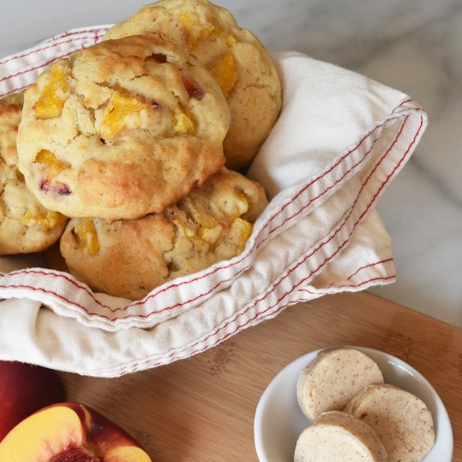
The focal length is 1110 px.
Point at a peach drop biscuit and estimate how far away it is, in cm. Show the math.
Position in the image: (120, 130)
Opposite edges: (19, 160), (224, 96)
Apparent span = √((224 − 19)² + (160 − 96)²) = 215 px
Physical span ≈ 8.8 cm
Depth = focal length × physical span ÷ apparent span = 1110 × 8.8 ÷ 215 = 45.4 cm
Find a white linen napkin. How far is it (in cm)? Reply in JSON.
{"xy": [64, 311], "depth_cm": 44.8}
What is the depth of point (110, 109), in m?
0.451
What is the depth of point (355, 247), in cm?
49.6
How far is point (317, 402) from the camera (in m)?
0.465
